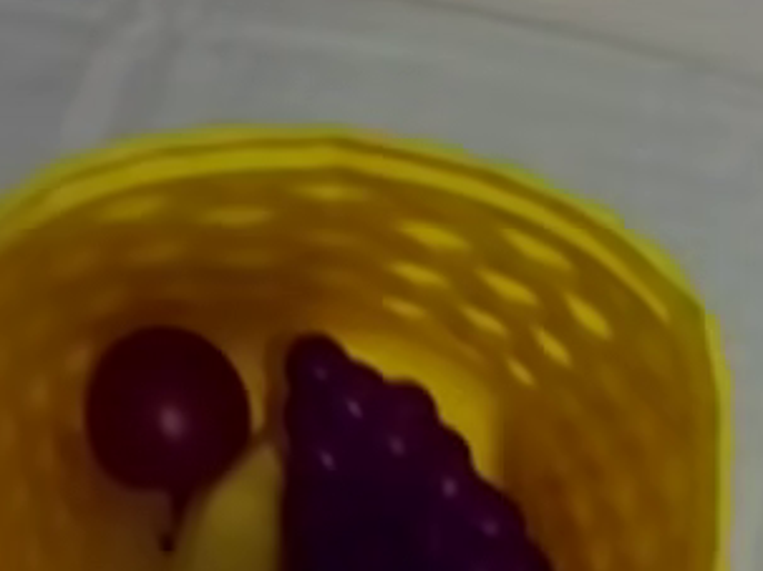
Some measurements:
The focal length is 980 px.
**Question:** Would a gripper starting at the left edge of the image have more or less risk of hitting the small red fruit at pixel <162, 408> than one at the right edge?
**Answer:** more

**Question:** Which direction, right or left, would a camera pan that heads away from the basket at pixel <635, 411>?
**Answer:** left

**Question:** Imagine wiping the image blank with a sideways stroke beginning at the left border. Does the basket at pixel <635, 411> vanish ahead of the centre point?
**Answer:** no

